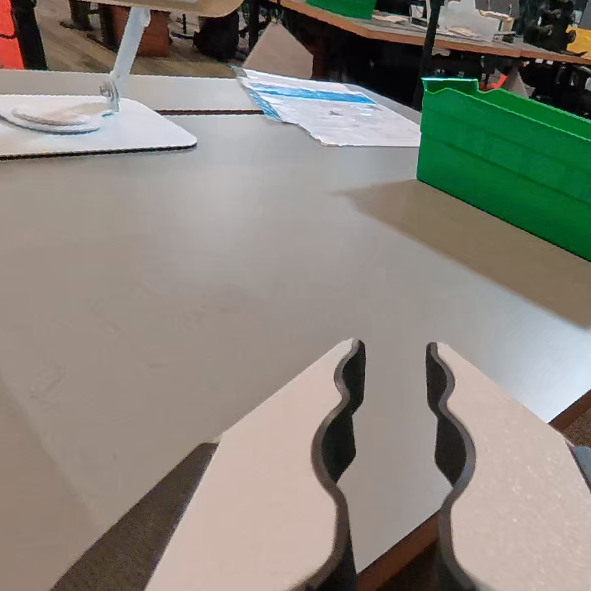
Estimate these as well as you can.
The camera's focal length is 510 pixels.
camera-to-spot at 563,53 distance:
3528 millimetres.
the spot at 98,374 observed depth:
286 millimetres.
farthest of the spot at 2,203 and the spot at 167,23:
The spot at 167,23.
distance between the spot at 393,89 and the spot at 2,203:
3136 millimetres.
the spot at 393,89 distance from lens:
3256 millimetres.
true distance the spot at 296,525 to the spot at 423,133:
578 millimetres.
